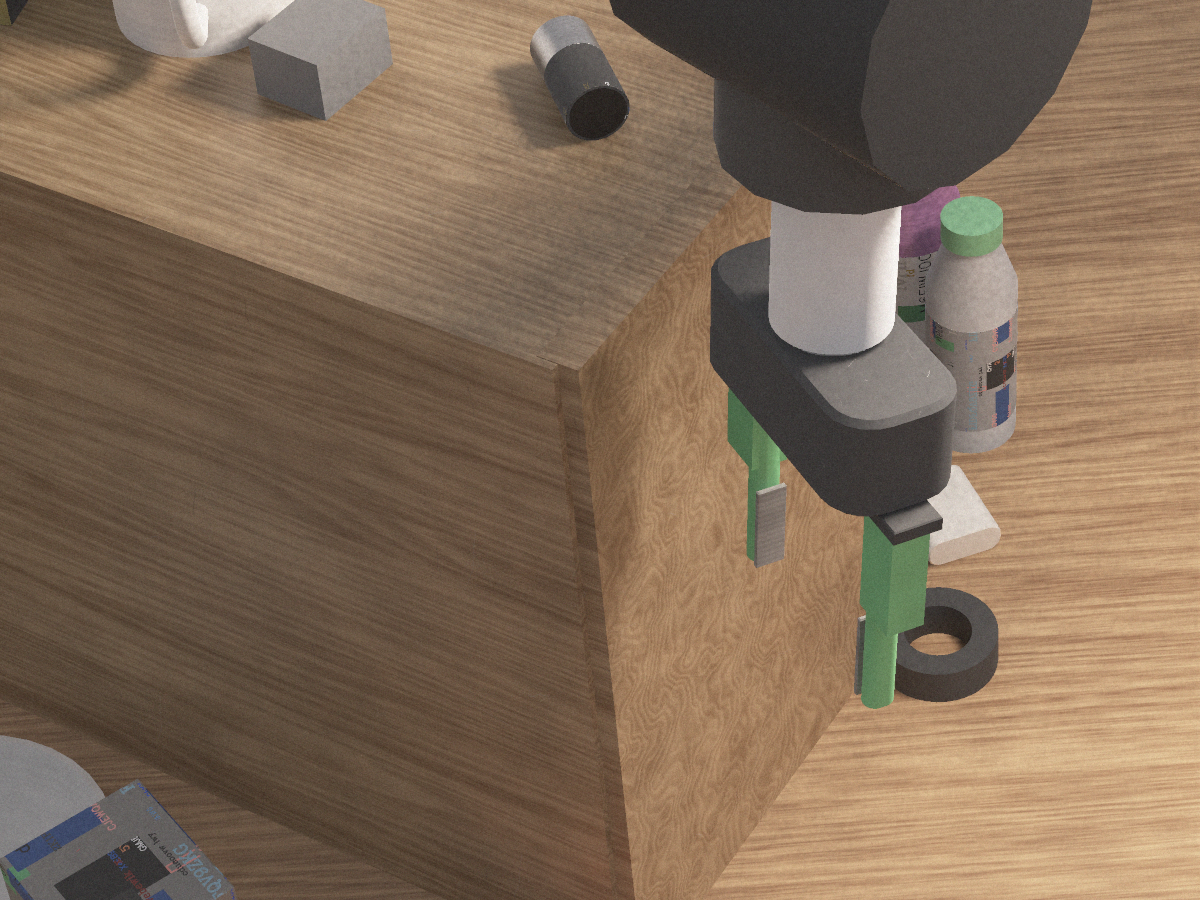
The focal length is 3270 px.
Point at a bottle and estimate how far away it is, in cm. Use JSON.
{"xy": [975, 321], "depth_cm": 158.8}
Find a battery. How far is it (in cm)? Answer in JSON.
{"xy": [579, 78], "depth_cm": 126.5}
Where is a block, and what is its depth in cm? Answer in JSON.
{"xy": [320, 54], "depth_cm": 128.6}
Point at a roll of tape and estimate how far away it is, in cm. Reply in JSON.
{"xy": [958, 665], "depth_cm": 151.9}
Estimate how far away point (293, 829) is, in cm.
150.0
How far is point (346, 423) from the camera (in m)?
1.273
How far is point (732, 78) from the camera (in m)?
1.032
